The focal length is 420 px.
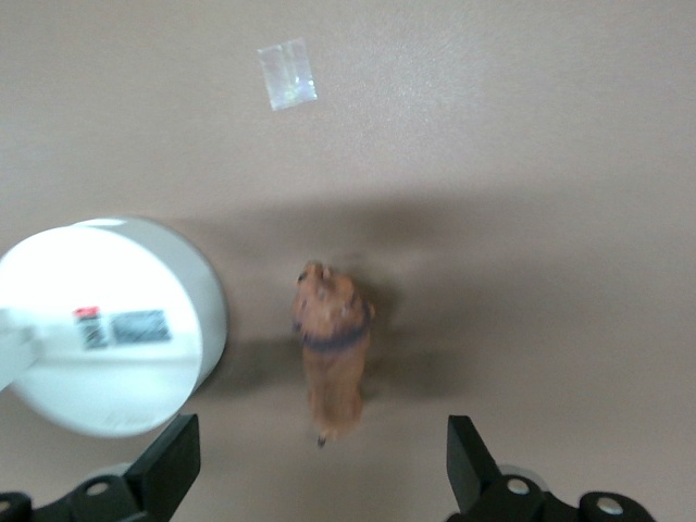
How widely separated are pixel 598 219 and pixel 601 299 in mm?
44

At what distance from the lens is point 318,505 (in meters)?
0.275

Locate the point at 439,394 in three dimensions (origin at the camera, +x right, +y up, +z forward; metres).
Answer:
(0.052, -0.076, 0.247)

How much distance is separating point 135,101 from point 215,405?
18.0 centimetres

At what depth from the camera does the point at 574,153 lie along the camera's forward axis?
0.680 ft

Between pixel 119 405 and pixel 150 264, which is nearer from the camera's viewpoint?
pixel 150 264

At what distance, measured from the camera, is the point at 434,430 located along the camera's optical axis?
9.99 inches

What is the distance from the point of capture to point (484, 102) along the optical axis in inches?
8.06

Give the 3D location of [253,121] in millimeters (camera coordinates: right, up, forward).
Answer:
(-50, 74, 216)

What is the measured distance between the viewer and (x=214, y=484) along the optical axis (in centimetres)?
27.8

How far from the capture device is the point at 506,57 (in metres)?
0.199

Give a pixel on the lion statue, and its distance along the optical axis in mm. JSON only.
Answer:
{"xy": [333, 353], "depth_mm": 175}

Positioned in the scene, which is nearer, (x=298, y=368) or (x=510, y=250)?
(x=510, y=250)

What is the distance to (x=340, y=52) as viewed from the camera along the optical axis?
204mm

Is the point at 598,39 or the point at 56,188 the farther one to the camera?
the point at 56,188

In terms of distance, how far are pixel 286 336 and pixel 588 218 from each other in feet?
0.576

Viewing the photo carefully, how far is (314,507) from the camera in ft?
0.906
